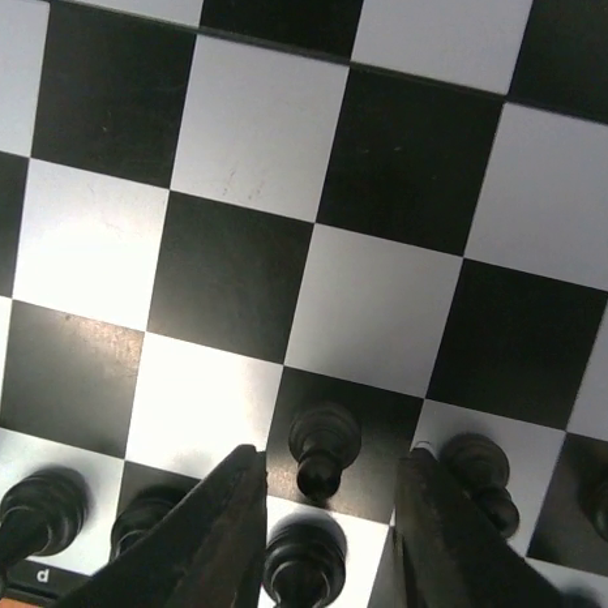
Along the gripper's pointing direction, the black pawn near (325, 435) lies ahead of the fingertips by 10 mm.
